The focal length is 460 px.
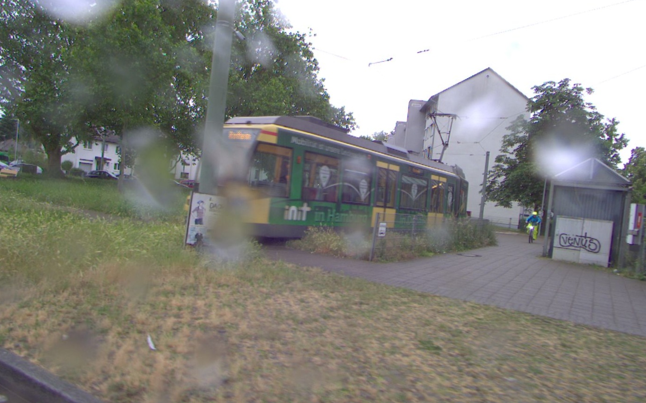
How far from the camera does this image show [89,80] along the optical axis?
20.8m

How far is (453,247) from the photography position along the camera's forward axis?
50.7 feet

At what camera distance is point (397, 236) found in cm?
1216

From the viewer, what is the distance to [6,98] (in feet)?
106

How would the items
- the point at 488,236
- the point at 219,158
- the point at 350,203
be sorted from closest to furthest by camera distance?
the point at 219,158
the point at 350,203
the point at 488,236

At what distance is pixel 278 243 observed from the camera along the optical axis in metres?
12.1

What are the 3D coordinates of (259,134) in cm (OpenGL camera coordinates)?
(-155, 155, -1121)

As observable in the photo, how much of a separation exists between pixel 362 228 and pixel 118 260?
929 centimetres

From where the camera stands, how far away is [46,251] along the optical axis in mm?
5397

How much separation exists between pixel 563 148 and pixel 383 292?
3570 cm

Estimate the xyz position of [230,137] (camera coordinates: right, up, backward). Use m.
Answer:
(-2.35, 1.57, -11.71)

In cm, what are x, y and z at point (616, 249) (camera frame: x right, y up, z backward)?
(907, -141, -1415)

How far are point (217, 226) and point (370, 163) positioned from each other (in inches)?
301

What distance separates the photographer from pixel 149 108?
2309 centimetres

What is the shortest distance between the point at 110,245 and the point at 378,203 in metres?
10.6

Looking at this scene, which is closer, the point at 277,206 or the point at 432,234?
the point at 277,206

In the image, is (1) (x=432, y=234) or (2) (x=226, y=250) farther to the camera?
(1) (x=432, y=234)

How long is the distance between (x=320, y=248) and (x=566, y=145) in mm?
32221

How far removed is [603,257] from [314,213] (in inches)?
356

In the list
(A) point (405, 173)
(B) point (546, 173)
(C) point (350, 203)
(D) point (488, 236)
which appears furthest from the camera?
(B) point (546, 173)

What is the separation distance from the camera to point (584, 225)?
564 inches

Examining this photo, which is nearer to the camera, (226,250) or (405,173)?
(226,250)

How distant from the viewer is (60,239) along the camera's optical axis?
6.76m
